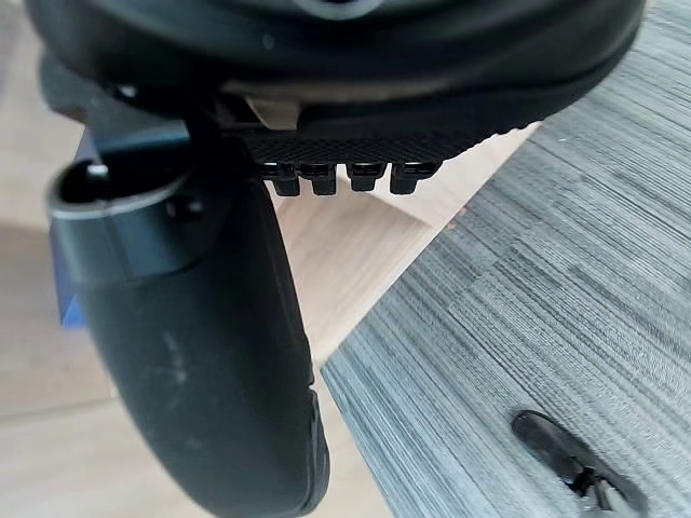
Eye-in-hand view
Say how far the spot at [482, 407] is from the spot at [584, 453].
A: 76 millimetres
B: 108 millimetres
C: 154 millimetres

C

Say how far the spot at [262, 303] is from the spot at [518, 459].
A: 644 millimetres
B: 304 millimetres

A

Say how far the spot at [498, 463] is from the spot at [417, 356].
A: 219 millimetres
B: 369 millimetres

A

Where along the depth axis is the spot at [478, 386], counting from the camera?
A: 590 millimetres
B: 239 millimetres
C: 376 millimetres

A

Give me the depth of the spot at [584, 453].
A: 700 millimetres
B: 487 millimetres

B

What depth would a depth sensor at the camera report for the spot at [417, 356]?
A: 1379 millimetres
B: 663 millimetres

B

Tell me the distance between the camera and the spot at [482, 407].
A: 96 millimetres
B: 582 millimetres
C: 319 millimetres
D: 175 millimetres

B

Distance of the spot at [262, 303] from the lens?
A: 29 millimetres
B: 63 millimetres

B

